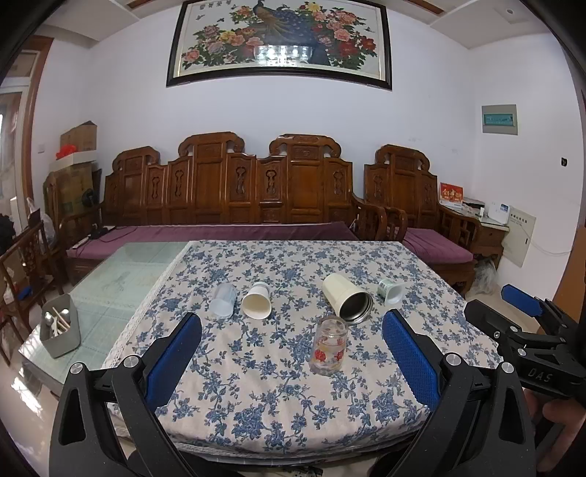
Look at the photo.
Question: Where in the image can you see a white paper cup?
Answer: (257, 299)

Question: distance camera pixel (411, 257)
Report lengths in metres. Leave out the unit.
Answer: 0.86

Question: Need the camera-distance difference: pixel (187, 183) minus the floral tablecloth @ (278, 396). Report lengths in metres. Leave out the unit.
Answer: 1.18

